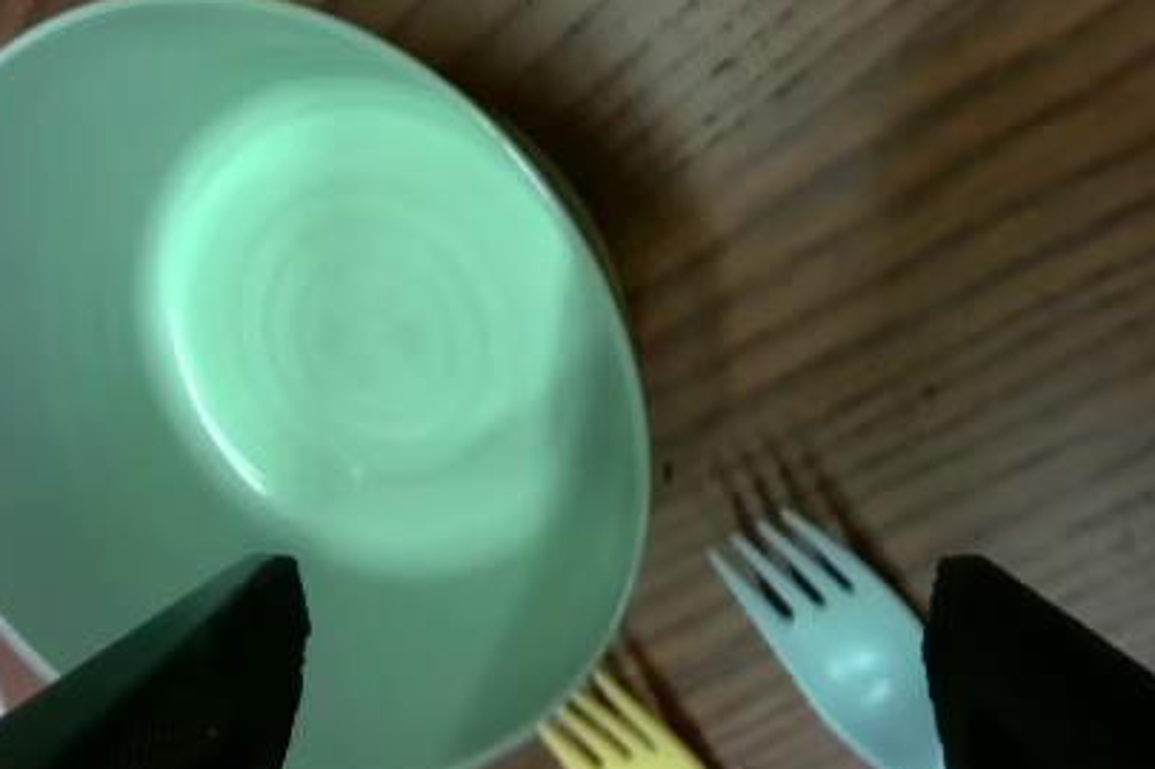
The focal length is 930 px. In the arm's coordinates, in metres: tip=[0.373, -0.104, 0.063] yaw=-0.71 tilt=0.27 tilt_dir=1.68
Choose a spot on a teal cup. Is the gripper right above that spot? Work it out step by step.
Teal cup: pixel (255, 333)
Where the gripper would land: (683, 373)
Offset right in the picture ~ -0.081 m
Offset up in the picture ~ 0.001 m
Picture right, in the arm's axes = (cos(yaw), sin(yaw)) = (cos(-0.71), sin(-0.71)) = (0.758, -0.652)
Picture up, in the arm's axes = (-sin(yaw), cos(yaw)) = (0.652, 0.758)
Move = offset right * picture right + offset up * picture up = -0.081 * (0.758, -0.652) + 0.001 * (0.652, 0.758) = (-0.061, 0.054) m
Goal = tip + move = (0.373, -0.104) + (-0.061, 0.054) = (0.312, -0.050) m
Length of the move = sqrt((-0.061)**2 + 0.054**2) = 0.081 m
Lined up (within 0.02 m)? 0.081 >= 0.02, so no
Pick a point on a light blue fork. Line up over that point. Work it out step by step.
Light blue fork: pixel (847, 636)
Where the gripper would land: (683, 373)
Offset right in the picture ~ 0.031 m
Offset up in the picture ~ -0.043 m
Picture right, in the arm's axes = (cos(yaw), sin(yaw)) = (cos(-0.71), sin(-0.71)) = (0.758, -0.652)
Picture up, in the arm's axes = (-sin(yaw), cos(yaw)) = (0.652, 0.758)
Move = offset right * picture right + offset up * picture up = 0.031 * (0.758, -0.652) + (-0.043) * (0.652, 0.758) = (-0.005, -0.053) m
Goal = tip + move = (0.373, -0.104) + (-0.005, -0.053) = (0.368, -0.157) m
Length of the move = sqrt((-0.005)**2 + (-0.053)**2) = 0.053 m
Lined up to begin with (within 0.02 m)? 0.053 >= 0.02, so no
